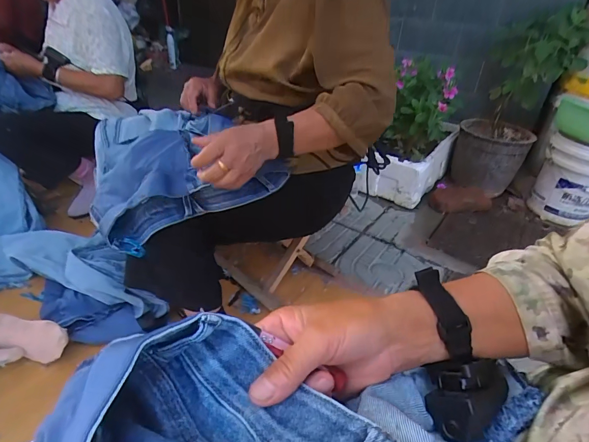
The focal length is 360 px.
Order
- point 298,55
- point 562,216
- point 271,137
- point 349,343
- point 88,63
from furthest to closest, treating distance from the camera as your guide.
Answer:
1. point 562,216
2. point 88,63
3. point 298,55
4. point 271,137
5. point 349,343

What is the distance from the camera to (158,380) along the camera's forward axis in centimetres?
23.4

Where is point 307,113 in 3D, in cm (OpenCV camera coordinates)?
(2.0, -16.7, 56.8)

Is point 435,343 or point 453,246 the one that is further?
point 453,246

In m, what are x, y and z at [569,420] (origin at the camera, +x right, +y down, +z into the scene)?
(0.189, 0.137, 0.250)

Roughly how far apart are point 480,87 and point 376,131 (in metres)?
1.367

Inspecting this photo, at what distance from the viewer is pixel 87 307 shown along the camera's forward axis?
850 mm

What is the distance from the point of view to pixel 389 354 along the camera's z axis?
25.4 centimetres

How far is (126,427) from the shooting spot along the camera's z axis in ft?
0.670

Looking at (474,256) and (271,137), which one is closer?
(271,137)

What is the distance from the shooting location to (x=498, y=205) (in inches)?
58.93

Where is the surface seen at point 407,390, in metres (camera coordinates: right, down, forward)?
(0.081, 0.122, 0.261)

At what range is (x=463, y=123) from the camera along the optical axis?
5.263ft

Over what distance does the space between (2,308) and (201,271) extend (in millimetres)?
616

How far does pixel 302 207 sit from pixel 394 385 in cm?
51.3

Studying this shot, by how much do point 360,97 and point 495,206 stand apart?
1.172 meters

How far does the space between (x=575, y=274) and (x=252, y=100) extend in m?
0.584

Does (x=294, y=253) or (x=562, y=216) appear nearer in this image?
(x=294, y=253)

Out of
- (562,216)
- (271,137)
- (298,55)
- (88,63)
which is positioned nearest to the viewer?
(271,137)

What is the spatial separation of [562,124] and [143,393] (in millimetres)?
1623

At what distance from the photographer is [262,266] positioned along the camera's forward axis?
105.9 cm

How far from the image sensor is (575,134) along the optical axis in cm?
130.9

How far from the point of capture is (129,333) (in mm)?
831
